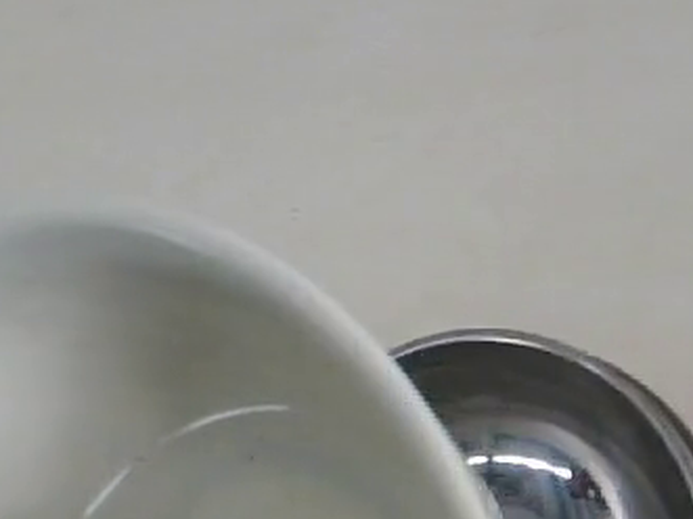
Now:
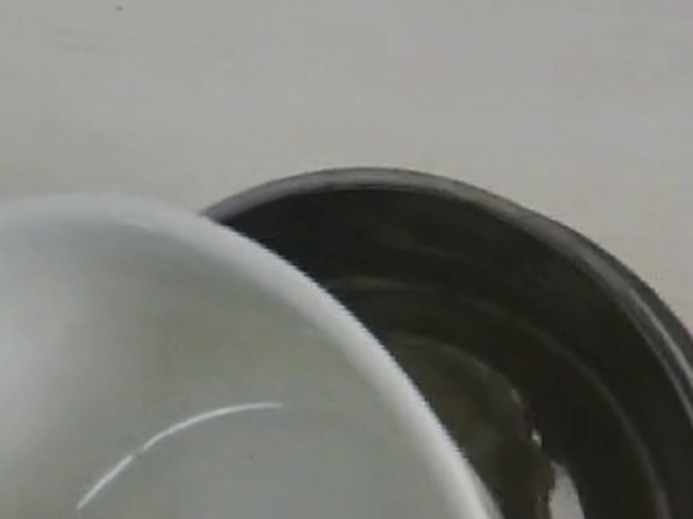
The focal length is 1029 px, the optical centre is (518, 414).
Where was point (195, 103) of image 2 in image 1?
[347, 271]
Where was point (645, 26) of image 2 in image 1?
[668, 227]
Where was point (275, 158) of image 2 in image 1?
[403, 310]
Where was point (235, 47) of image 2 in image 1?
[377, 232]
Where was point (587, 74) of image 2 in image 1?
[627, 258]
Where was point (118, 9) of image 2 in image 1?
[293, 203]
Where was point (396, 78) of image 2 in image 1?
[493, 257]
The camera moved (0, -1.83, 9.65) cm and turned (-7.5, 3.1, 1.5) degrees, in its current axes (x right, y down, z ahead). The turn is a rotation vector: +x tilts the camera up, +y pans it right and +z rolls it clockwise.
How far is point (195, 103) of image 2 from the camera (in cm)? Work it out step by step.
In image 1: (347, 271)
Lens distortion: small
Without the rotation = (347, 271) rotated by (7.5, -3.1, -1.5) degrees = (278, 133)
Disparity in x = 278 - 195 = 83 px
Pixels from centre = 278 - 518 = -240 px
Depth = (focal length × move right - pixels from centre × move ahead) / disparity = (1029 × 0 - (-240) × 9.65) / 83 = (0 - (-2316)) / 83 = 2316 / 83 = 27.9 cm
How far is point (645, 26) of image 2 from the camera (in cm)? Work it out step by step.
In image 1: (668, 227)
Lens distortion: small
Without the rotation = (668, 227) rotated by (7.5, -3.1, -1.5) degrees = (609, 82)
Disparity in y = 82 - 26 = 56 px
Pixels from centre = 82 - 414 = -332 px
Depth = (focal length × move down - pixels from centre × move ahead) / disparity = (1029 × (-1.83) - (-332) × 9.65) / 56 = (-1883.07 - (-3203.8)) / 56 = 1320.73 / 56 = 23.6 cm
